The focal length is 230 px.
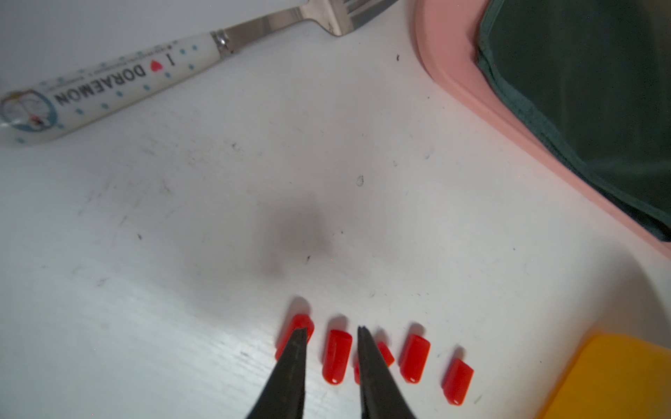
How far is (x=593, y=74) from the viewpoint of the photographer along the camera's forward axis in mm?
162

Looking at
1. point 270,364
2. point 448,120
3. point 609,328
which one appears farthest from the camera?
point 609,328

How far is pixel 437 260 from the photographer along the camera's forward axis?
0.145m

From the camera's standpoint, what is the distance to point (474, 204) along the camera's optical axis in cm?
15.0

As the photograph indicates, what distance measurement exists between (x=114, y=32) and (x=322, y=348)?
0.161 metres

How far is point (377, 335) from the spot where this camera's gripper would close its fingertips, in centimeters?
5.2

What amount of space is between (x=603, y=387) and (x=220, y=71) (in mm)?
305

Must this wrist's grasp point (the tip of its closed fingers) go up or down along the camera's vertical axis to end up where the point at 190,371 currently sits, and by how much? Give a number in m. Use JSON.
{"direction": "down", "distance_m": 0.021}

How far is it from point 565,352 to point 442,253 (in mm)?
150

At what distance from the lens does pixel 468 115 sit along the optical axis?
14.3cm

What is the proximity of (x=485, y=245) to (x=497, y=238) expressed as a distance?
0.011m

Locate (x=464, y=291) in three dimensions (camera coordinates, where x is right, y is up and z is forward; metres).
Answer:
(0.086, -0.052, 0.152)

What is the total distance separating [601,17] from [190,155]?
27.6cm

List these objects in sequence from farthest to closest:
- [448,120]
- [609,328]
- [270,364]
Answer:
[609,328] → [448,120] → [270,364]

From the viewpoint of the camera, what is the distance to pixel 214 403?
11.2 cm

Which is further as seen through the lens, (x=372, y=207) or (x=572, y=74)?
(x=572, y=74)

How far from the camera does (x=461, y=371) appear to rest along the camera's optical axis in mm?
147

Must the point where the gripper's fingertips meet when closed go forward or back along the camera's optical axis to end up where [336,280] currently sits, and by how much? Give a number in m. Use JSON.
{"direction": "forward", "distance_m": 0.031}

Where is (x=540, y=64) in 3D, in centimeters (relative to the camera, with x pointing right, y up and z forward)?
(13.0, 8.2, 14.6)

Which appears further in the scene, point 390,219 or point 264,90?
point 390,219

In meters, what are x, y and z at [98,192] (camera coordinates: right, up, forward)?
(-0.093, 0.005, 0.093)

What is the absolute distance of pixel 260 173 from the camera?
0.363 ft

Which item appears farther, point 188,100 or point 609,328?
point 609,328

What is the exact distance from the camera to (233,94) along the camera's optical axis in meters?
0.105

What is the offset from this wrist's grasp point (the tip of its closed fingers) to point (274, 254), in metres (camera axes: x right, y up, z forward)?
(-0.029, 0.028, 0.020)

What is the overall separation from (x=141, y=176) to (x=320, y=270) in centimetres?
8.9

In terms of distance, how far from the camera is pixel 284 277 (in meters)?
0.117
